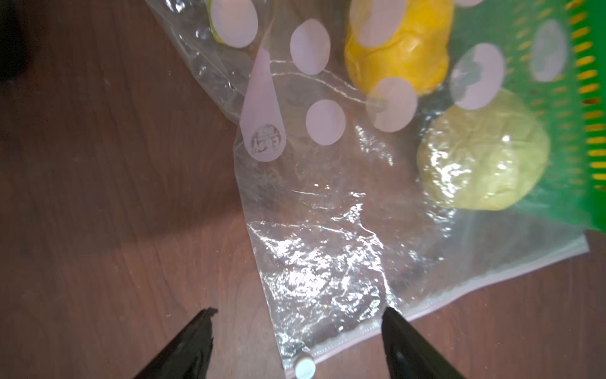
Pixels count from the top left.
Of right or left, which half of the picture lacks the pale pear?
Options: right | left
left
Is a right pan the correct fix for the pale pear being off-centre?
Options: no | yes
yes
